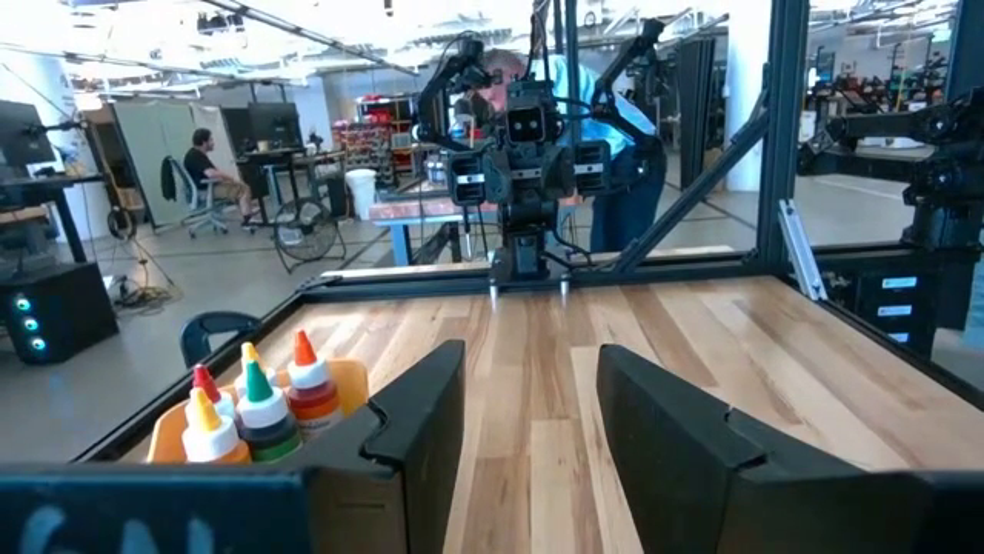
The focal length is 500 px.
Query: Relative to the hand, does the white cap at (x=265, y=413) fall on the left or right?
1. left 2. right
Result: 1.
Query: In the wrist camera, up or down from the end effector centerline, how far is the white cap at (x=265, y=413)?
1. down by 13.1 cm 2. up by 13.1 cm
Result: 1.
Query: How much distance separates the camera from the white cap at (x=265, y=413)?
1. 19.0 cm 2. 31.5 cm
Result: 2.
